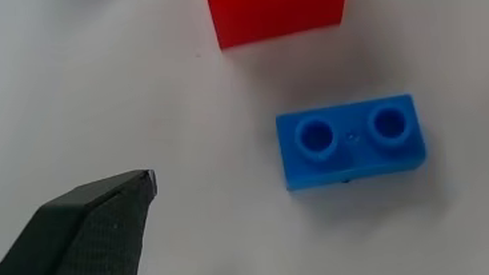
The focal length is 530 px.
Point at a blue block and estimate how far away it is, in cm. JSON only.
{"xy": [340, 143], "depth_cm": 12.8}
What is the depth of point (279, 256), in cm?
12.8
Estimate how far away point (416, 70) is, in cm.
14.5
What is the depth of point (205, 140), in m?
0.139
